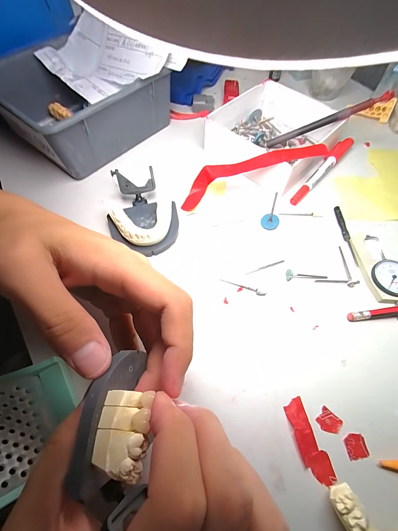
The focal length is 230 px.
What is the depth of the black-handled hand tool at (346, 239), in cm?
24.6
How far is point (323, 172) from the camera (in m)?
0.276
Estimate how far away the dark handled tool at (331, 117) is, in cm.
27.8
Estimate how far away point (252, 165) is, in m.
0.235
